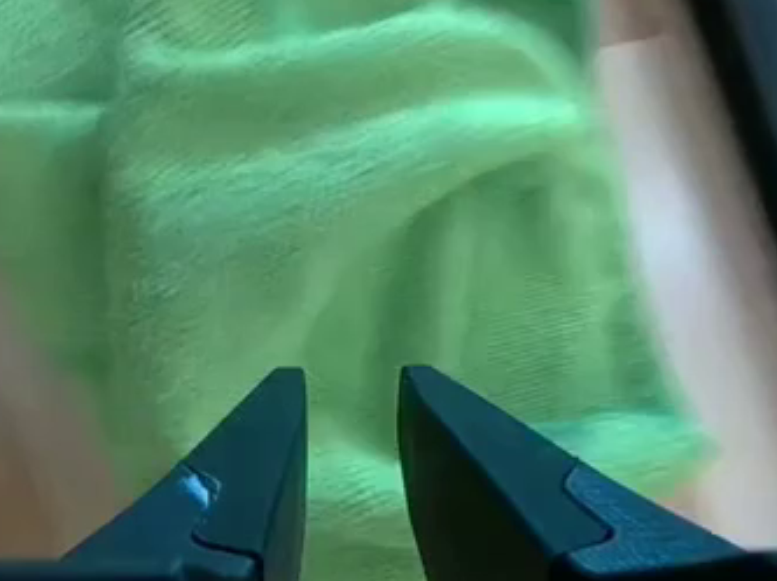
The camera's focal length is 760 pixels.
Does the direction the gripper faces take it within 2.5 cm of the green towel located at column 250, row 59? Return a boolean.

false

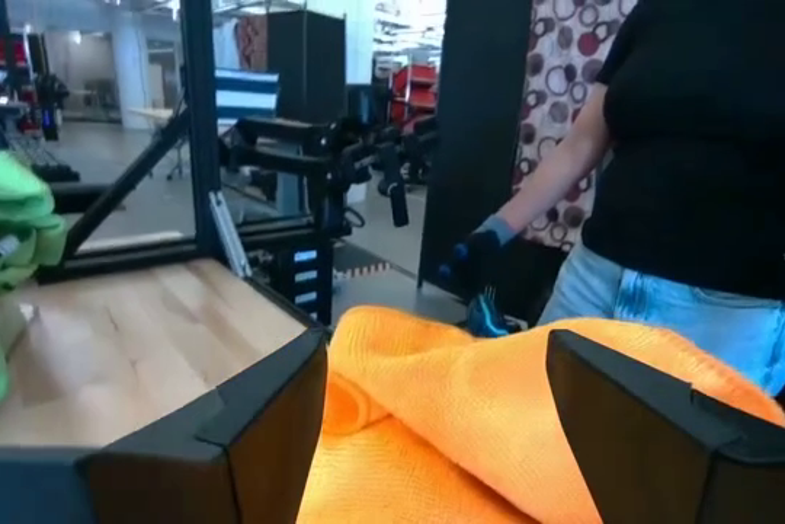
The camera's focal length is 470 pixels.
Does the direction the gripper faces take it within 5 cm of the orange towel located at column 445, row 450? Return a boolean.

false

